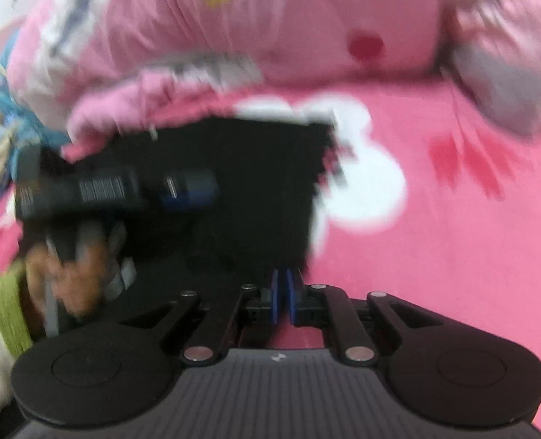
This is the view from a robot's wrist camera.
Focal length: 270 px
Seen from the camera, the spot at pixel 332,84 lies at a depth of 33.8 centimetres.
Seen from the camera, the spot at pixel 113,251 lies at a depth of 21.8 centimetres.
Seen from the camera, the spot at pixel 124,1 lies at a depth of 26.0 centimetres.
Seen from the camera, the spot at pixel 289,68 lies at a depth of 33.1 centimetres.
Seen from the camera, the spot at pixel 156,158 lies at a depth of 31.8 centimetres.
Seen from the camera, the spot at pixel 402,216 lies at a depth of 20.6 centimetres.
